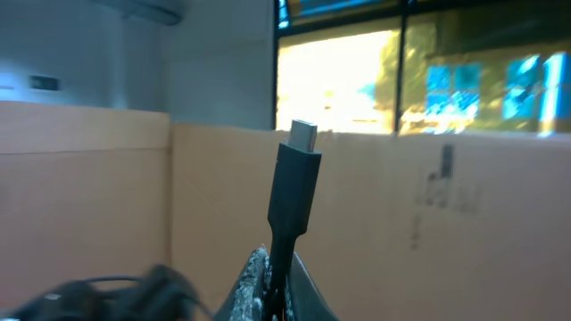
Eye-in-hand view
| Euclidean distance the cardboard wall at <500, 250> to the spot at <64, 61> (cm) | 401.1 |
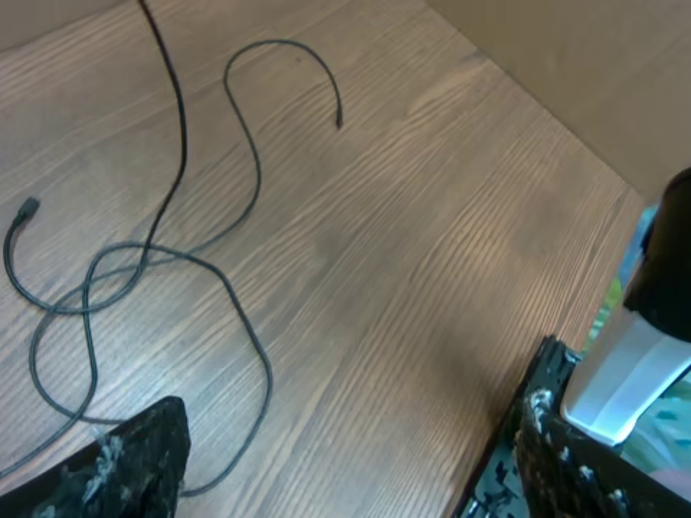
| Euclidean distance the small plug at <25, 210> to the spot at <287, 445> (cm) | 36.9 |
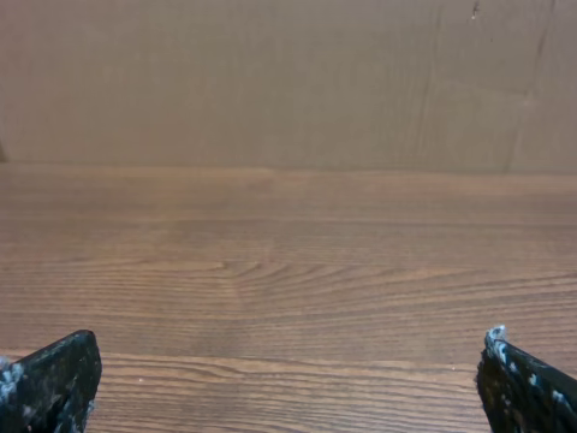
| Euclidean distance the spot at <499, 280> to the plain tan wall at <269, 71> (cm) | 40.1 |
